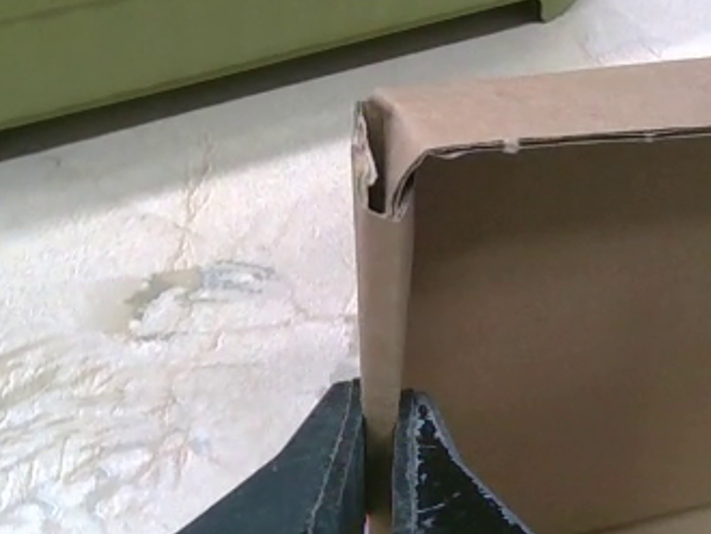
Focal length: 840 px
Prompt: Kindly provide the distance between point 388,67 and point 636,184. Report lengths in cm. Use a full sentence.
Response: Measured in 3D, the distance from point 388,67 to point 636,184 is 20.8 cm.

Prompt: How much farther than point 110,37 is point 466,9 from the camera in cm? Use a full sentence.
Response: The camera's distance to point 466,9 is greater than its distance to point 110,37 by 5.7 cm.

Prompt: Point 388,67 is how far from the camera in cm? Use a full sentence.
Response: Judging by eye, point 388,67 is 33.6 cm from the camera.

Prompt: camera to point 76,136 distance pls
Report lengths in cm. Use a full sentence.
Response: From the lens, point 76,136 is about 30.6 cm away.

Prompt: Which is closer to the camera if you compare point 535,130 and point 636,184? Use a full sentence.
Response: Point 535,130 and point 636,184 differ in depth, and the closer of them is point 535,130.

